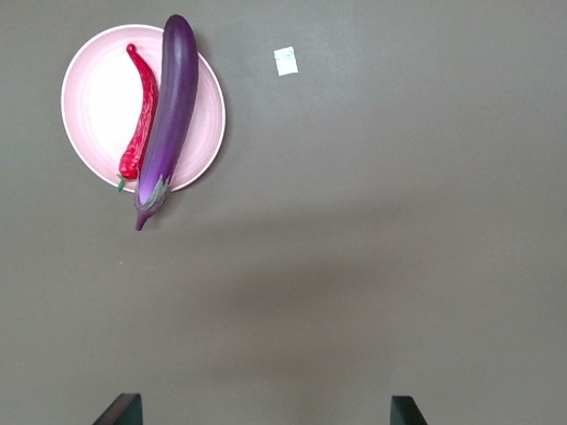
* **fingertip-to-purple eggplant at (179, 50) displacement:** Left by 11.7 cm, up by 25.0 cm, forward by 31.8 cm
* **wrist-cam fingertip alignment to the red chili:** Left by 19.0 cm, up by 13.6 cm
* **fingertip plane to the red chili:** 36.0 cm
